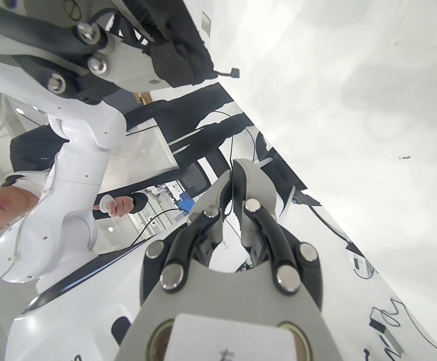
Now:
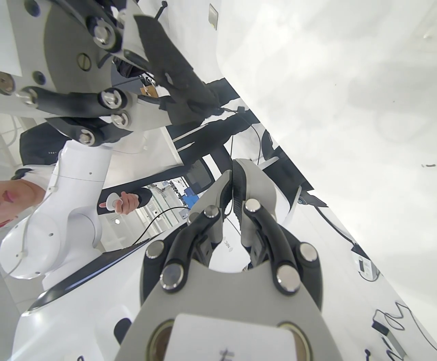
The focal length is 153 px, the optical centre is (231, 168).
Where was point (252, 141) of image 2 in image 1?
[247, 144]
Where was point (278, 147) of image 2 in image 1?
[272, 148]
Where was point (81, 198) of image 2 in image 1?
[76, 200]
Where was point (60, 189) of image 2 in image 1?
[56, 192]
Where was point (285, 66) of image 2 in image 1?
[274, 70]
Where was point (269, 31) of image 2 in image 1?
[258, 37]
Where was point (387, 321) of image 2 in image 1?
[383, 318]
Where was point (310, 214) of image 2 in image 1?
[304, 214]
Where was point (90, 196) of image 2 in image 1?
[86, 199]
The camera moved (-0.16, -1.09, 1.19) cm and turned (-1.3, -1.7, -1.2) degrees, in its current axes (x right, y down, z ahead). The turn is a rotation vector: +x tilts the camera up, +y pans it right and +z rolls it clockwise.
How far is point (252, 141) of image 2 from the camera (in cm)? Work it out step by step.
Match in image 1: (247, 144)
Lens distortion: small
Corrected for the turn = (247, 144) rotated by (1.3, 1.7, 1.2) degrees = (252, 141)
Parallax in x = 252 − 252 = 0 px, too small to triangulate
Depth by eye ≈ 169.1 cm
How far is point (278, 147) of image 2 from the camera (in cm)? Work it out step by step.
Match in image 1: (272, 148)
Lens distortion: small
Corrected for the turn = (272, 148) rotated by (1.3, 1.7, 1.2) degrees = (277, 145)
Parallax in y = 145 − 147 = -2 px, too small to triangulate
Depth by eye ≈ 90.3 cm
